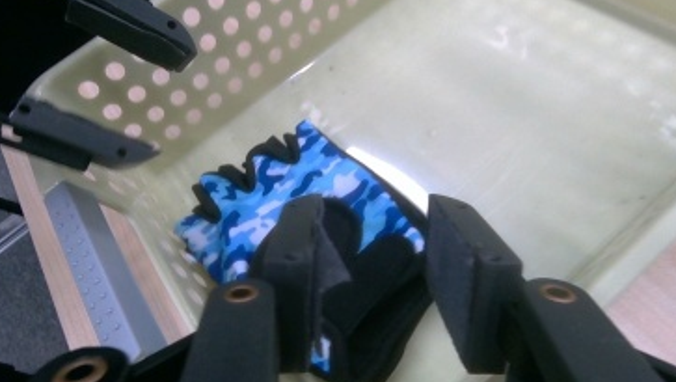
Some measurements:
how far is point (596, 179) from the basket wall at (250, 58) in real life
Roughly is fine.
Estimated: 7 inches.
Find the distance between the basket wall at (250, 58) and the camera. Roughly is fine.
Depth: 9 inches.
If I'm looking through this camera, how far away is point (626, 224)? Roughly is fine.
Roughly 7 inches.
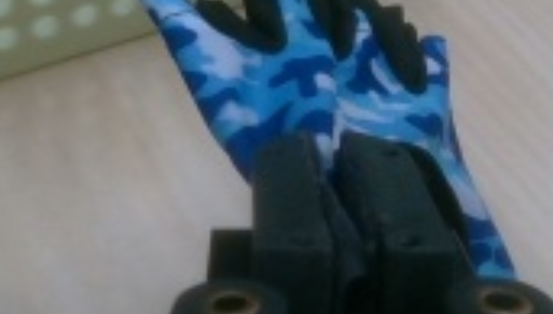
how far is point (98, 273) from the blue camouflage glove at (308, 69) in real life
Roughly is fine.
Estimated: 5 inches.
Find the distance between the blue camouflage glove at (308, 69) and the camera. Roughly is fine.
Depth: 5 inches.
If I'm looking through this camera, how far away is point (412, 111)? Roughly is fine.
Roughly 5 inches.
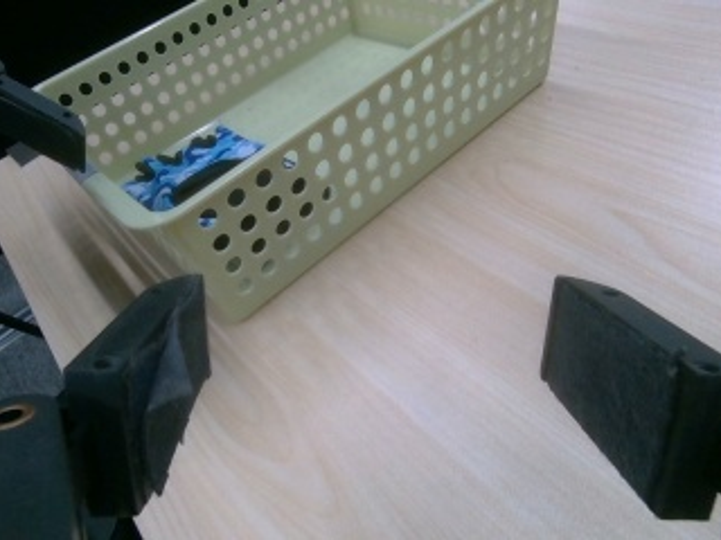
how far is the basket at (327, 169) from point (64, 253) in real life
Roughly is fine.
Estimated: 8 inches.
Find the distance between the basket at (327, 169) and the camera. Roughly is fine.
Depth: 9 inches.
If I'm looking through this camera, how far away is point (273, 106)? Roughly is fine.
Roughly 15 inches.
